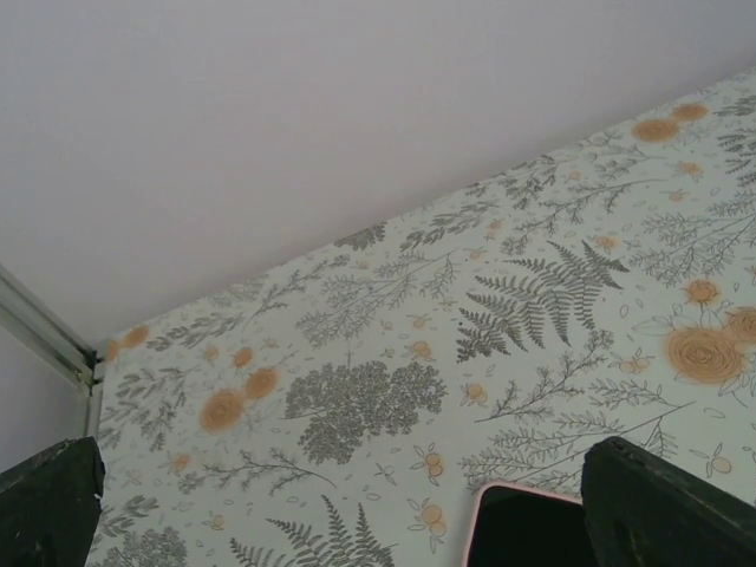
Which way should the wrist camera pan, right or left, to push the phone at (528, 525) out of the image soonest?
=> Left
To approach the phone at (528, 525), should a gripper at the image's centre head left or right in the picture?
=> Right
